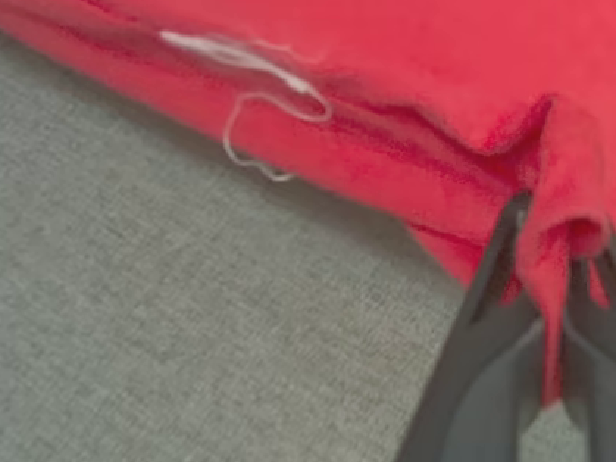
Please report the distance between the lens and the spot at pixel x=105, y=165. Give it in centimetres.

21 centimetres

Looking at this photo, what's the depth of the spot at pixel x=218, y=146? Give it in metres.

0.20 metres

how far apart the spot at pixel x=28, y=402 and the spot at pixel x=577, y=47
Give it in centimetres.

15 centimetres

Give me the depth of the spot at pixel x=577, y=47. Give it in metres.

0.17 metres

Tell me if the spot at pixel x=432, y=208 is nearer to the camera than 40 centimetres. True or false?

true

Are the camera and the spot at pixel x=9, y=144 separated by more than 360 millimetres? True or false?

false

